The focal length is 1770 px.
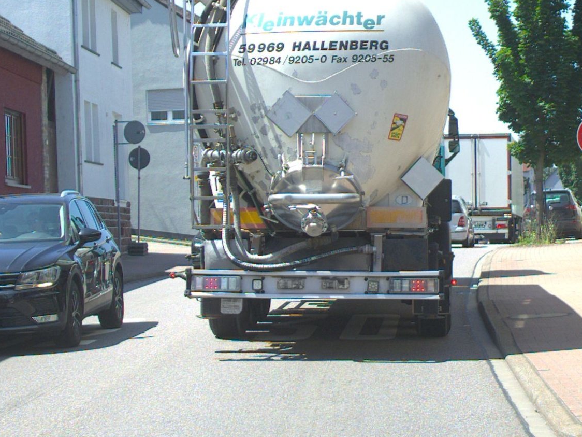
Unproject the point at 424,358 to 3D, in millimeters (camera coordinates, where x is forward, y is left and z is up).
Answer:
(16262, -1227, -1274)

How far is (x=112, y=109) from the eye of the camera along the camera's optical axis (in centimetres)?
4513

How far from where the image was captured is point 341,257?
51.8 feet

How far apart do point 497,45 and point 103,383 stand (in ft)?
107

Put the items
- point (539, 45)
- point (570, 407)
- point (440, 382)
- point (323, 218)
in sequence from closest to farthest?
1. point (570, 407)
2. point (440, 382)
3. point (323, 218)
4. point (539, 45)

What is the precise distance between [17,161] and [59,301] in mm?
16493

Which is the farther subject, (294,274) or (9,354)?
(9,354)

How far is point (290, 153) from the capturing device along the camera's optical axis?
1573 centimetres

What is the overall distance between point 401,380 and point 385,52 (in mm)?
3002

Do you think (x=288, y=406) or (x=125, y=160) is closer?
(x=288, y=406)

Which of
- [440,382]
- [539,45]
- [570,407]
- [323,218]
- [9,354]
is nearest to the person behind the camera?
[570,407]

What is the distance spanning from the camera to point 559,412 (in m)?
11.9

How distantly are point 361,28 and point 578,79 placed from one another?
96.8ft

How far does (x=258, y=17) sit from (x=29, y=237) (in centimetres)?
508

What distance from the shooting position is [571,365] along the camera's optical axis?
1500 centimetres

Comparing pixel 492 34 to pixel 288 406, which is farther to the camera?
pixel 492 34

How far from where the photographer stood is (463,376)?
14799 millimetres

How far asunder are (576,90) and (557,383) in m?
31.4

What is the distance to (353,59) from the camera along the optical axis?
15.6m

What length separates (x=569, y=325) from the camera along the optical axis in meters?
18.3

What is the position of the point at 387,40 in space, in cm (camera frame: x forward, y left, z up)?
(1565, -85, 156)

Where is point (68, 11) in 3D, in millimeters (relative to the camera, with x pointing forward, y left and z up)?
(41728, 5232, 4826)

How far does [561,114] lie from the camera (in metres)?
45.4
